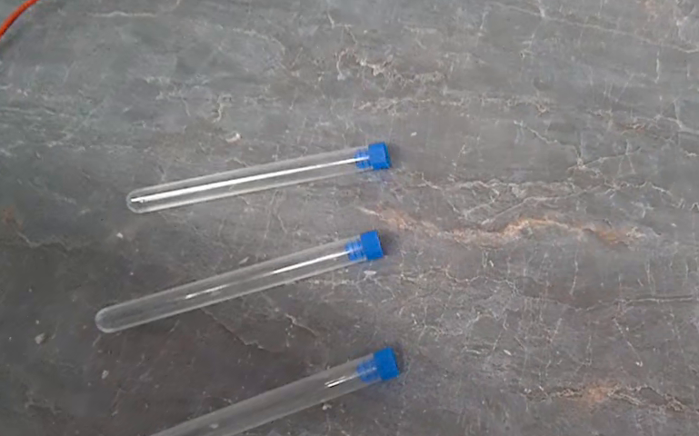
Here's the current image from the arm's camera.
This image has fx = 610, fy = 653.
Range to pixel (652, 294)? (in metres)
0.338 m
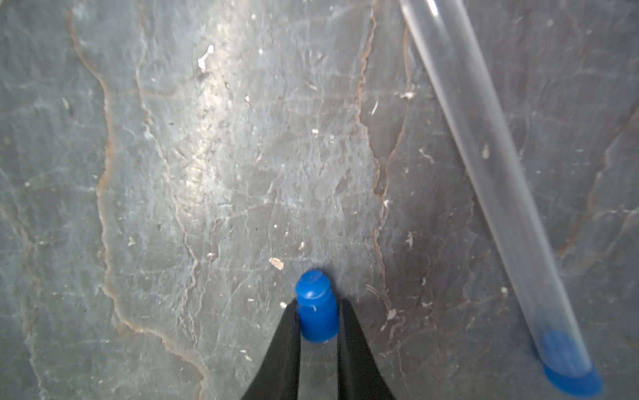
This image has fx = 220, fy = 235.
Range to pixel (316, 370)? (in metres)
0.106 m
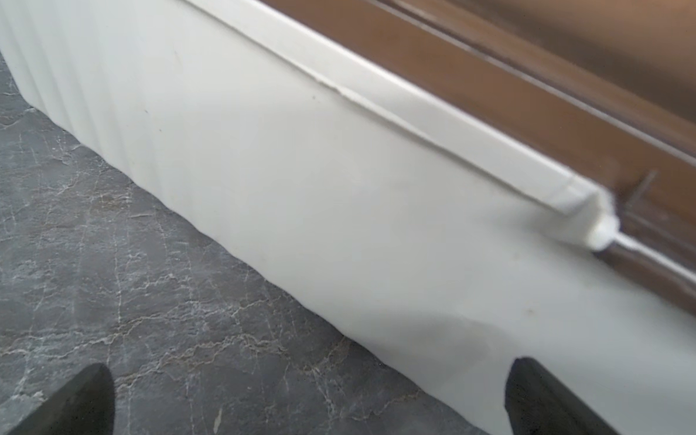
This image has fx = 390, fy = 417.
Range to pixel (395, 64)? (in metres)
0.078 m
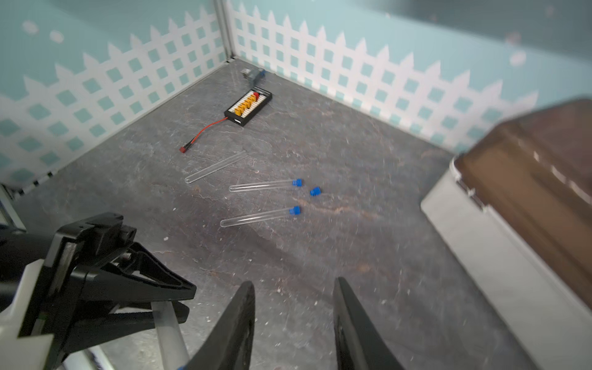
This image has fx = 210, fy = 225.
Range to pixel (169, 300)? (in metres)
0.182 m
